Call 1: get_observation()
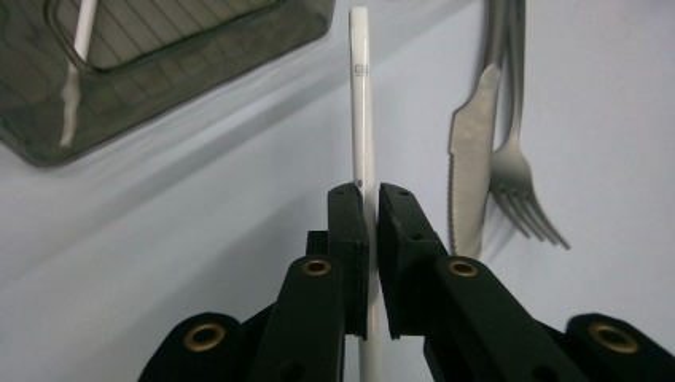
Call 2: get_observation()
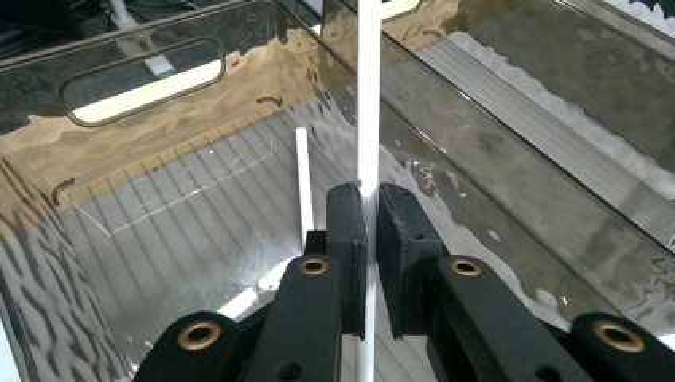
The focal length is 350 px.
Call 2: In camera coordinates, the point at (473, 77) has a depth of 30.9 centimeters.
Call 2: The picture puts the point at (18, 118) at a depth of 15.8 centimeters.
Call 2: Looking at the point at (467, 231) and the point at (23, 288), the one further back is the point at (467, 231).
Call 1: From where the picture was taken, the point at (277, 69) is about 17.4 centimeters away.
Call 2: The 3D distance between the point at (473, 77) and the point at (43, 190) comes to 32.3 centimeters.
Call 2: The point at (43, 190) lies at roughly 18.3 centimeters from the camera.
